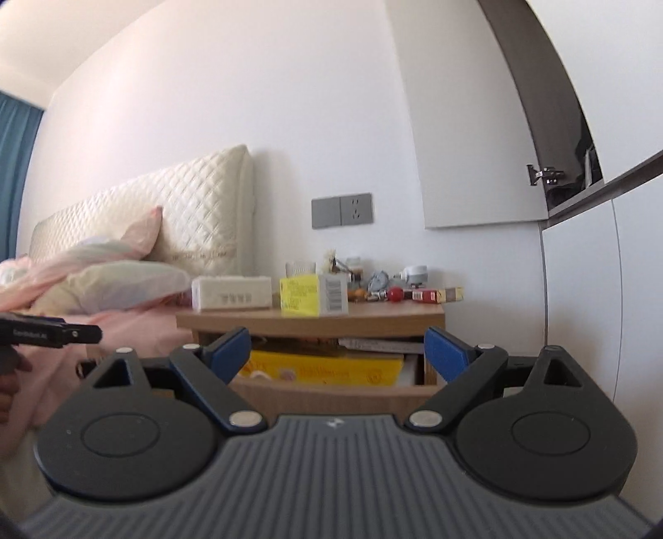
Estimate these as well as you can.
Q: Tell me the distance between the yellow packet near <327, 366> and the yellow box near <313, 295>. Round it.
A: Looks like 11 cm.
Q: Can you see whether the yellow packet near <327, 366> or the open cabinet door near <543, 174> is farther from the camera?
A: I'd go with the open cabinet door.
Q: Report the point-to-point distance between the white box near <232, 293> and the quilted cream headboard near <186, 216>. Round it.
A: Around 47 cm, point to point.
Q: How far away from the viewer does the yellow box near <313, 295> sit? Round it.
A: Close to 38 cm.
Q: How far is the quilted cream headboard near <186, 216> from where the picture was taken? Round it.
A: About 84 cm.
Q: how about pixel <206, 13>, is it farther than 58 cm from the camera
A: yep
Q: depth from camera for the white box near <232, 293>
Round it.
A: That's 51 cm.
